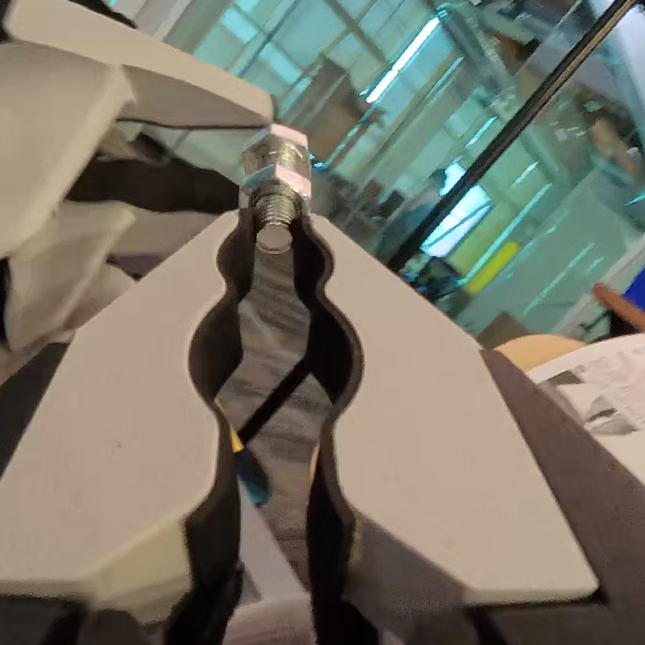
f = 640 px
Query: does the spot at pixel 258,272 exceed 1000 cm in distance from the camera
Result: Nope.
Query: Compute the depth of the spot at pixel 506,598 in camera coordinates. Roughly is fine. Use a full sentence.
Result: The spot at pixel 506,598 appears at a camera distance of 7 cm.
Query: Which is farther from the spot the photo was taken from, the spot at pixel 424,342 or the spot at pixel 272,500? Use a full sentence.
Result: Of the spot at pixel 424,342 and the spot at pixel 272,500, the one farther from the camera is the spot at pixel 272,500.
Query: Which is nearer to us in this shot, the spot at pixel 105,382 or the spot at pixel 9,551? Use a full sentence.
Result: Measured from the camera, the closer of the spot at pixel 105,382 and the spot at pixel 9,551 is the spot at pixel 9,551.
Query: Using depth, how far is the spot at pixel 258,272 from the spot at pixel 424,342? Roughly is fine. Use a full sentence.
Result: The spot at pixel 258,272 and the spot at pixel 424,342 are 476 cm apart.
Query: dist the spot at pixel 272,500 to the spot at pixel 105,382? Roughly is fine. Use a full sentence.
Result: The real-world distance between the spot at pixel 272,500 and the spot at pixel 105,382 is approximately 224 cm.
